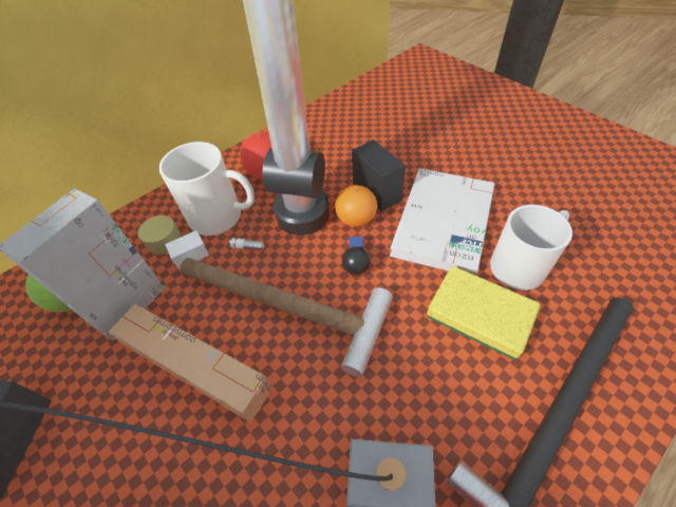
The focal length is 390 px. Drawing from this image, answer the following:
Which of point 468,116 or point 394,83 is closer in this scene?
point 468,116

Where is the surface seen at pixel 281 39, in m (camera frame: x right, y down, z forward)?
(-0.057, -0.215, 0.396)

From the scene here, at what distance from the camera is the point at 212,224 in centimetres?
59.1

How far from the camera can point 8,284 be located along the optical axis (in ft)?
1.883

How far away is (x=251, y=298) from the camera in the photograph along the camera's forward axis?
52.0cm

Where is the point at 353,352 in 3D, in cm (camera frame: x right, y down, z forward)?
(1.8, 11.4, 45.4)

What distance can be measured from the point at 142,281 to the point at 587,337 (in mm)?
560

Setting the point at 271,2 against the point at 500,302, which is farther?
the point at 500,302

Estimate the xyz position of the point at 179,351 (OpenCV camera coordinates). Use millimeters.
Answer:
(-183, 112, 454)

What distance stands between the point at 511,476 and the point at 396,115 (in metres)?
0.621

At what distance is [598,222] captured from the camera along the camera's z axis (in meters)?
0.580

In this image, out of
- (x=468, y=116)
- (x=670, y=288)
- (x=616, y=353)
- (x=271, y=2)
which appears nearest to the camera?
(x=271, y=2)

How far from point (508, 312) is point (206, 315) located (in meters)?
0.383

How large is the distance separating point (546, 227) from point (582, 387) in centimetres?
19.7

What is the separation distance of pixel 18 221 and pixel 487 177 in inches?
31.01

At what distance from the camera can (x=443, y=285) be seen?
0.502 meters

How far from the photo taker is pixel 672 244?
1.801 ft

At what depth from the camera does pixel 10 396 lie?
411 mm

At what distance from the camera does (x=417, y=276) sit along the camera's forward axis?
1.778ft

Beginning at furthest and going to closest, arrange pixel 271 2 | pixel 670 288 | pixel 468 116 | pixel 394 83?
1. pixel 394 83
2. pixel 468 116
3. pixel 670 288
4. pixel 271 2

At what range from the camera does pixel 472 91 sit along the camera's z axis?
0.802m

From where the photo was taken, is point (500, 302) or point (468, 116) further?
point (468, 116)

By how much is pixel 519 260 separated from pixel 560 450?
208 mm
